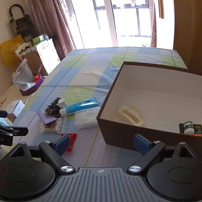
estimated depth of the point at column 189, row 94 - 13 inches
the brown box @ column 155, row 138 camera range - 7 inches
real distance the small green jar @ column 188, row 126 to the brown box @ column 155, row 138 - 6 inches
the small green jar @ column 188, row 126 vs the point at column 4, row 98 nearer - the small green jar @ column 188, row 126
